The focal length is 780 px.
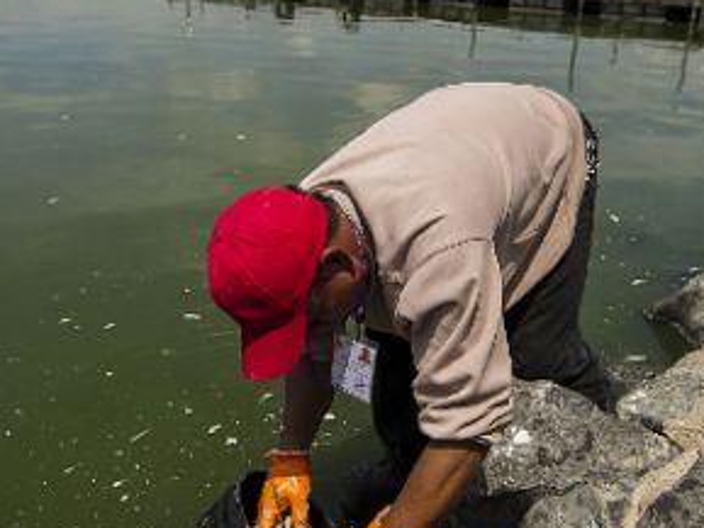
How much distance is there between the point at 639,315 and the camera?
534cm

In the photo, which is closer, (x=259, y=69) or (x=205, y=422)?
(x=205, y=422)

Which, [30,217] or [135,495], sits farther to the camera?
[30,217]

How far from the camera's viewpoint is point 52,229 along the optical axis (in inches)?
270

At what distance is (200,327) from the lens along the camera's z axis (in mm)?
5205

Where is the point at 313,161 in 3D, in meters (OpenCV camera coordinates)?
(-0.42, -1.15, 8.72)

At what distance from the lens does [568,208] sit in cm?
265

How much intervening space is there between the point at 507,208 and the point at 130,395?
2981 mm

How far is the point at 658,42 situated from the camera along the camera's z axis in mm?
19992

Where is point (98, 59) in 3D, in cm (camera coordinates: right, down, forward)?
(-491, -399, 1529)

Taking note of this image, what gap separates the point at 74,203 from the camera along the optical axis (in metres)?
7.50

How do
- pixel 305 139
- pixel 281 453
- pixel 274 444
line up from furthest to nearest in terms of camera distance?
pixel 305 139
pixel 274 444
pixel 281 453

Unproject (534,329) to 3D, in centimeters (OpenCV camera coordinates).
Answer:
(68, 24, 290)

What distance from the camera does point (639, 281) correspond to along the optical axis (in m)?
5.83

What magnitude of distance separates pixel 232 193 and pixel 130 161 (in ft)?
5.68

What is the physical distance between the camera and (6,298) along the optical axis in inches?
221

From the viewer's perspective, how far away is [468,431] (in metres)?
1.86

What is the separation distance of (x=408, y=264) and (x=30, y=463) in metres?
2.81

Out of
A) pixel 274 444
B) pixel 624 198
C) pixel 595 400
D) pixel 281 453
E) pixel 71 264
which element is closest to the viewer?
pixel 281 453

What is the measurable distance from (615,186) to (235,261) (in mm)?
6940

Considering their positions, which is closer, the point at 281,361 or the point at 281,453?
the point at 281,361

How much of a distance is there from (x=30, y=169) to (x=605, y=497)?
7431 millimetres

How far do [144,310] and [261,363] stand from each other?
3.78 metres
